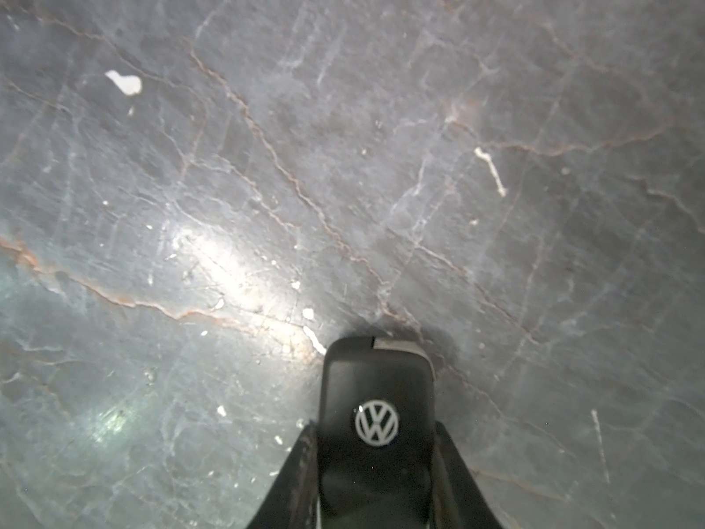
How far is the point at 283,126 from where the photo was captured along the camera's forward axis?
92 mm

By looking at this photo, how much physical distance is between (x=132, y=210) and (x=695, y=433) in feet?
0.626

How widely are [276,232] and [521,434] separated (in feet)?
0.325

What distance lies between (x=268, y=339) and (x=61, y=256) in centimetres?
7.6

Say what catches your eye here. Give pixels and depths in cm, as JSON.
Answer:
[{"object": "table", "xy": [141, 184], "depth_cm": 10.1}, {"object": "car key", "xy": [376, 380], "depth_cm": 8.1}]

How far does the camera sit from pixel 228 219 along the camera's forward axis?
3.86 inches

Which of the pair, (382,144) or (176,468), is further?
(176,468)

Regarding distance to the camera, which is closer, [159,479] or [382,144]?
[382,144]

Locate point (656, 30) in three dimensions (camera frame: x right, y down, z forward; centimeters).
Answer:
(8.4, -6.0, 7.6)

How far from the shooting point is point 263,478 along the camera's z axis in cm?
10.6

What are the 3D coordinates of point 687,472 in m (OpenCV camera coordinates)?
(0.106, 0.061, 0.086)

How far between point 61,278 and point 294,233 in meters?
0.083

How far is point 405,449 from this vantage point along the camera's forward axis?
3.14 inches

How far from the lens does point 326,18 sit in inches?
3.44

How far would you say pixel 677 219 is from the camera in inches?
3.13

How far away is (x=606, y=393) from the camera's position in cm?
8.7

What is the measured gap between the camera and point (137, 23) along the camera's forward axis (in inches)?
3.74
